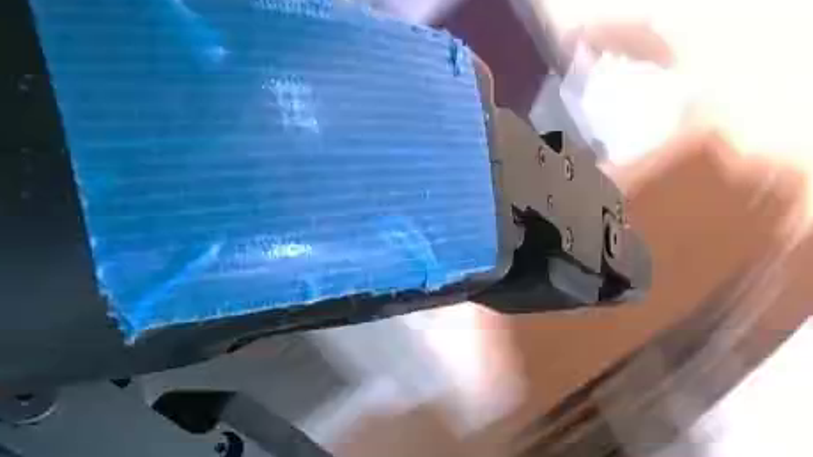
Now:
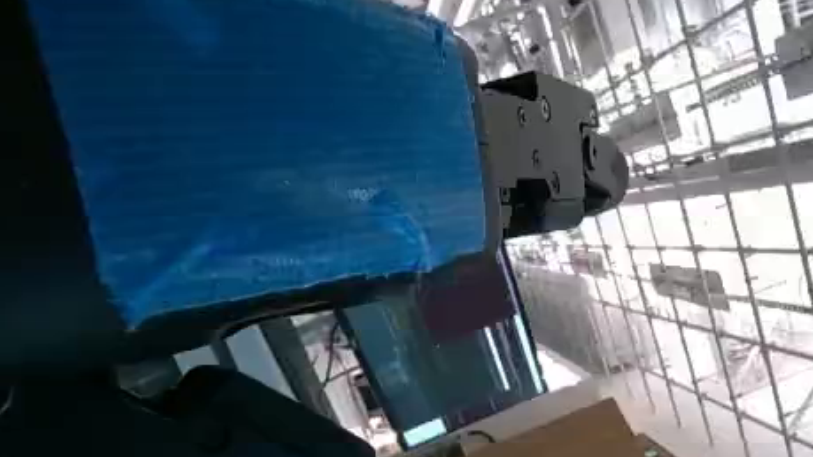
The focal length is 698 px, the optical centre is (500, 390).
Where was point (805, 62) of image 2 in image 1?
out of view
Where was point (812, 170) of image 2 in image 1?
out of view
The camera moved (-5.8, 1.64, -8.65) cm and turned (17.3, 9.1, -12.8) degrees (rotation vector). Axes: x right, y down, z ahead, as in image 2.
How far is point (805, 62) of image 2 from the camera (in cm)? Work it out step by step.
Same point in image 1: out of view, so can't triangulate
Depth: about 281.9 cm
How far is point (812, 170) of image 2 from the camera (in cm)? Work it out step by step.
Same point in image 1: out of view, so can't triangulate
Depth: about 311.3 cm
